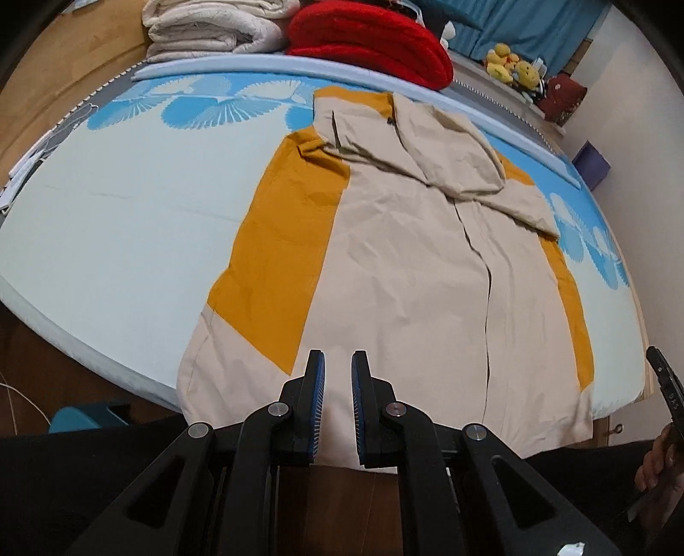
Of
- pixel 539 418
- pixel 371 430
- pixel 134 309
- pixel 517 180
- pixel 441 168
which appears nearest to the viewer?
pixel 371 430

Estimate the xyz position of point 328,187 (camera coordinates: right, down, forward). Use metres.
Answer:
(-0.016, -0.137, 0.332)

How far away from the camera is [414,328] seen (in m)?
0.272

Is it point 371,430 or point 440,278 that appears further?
point 440,278

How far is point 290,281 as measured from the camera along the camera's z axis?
264 millimetres

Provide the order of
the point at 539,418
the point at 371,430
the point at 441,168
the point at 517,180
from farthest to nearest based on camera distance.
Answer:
the point at 517,180 → the point at 441,168 → the point at 539,418 → the point at 371,430

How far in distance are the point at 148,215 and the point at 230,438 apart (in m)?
0.328

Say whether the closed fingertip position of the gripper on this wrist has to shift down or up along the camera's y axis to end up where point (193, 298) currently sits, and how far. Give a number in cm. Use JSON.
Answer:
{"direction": "up", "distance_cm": 2.7}

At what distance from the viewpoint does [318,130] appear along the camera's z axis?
14.89 inches

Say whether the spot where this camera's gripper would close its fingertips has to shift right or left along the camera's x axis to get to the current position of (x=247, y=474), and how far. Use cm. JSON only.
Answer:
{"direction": "left", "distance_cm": 2.2}

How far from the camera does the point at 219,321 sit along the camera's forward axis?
0.230 meters

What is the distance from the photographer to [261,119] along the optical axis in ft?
1.326

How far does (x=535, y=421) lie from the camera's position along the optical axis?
251mm

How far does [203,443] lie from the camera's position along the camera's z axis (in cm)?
5.8

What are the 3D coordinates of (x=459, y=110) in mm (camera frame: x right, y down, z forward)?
(398, -605, 664)

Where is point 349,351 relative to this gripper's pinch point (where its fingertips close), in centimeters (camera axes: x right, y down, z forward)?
(0.8, 2.1, 11.1)

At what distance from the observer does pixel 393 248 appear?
30.2cm

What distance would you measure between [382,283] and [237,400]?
18.5cm

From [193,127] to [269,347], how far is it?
17.06 inches

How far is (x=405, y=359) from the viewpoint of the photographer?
0.833ft

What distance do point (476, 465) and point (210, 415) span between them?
207 mm

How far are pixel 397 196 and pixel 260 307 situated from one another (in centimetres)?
24.0

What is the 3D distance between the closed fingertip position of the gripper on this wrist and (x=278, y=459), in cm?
7.0

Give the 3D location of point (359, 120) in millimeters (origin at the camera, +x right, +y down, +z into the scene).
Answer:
(34, -311, 408)

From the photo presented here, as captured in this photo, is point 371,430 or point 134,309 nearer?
point 371,430

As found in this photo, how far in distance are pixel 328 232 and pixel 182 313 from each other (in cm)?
18.4

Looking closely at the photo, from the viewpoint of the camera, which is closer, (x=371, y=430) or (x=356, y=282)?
(x=371, y=430)
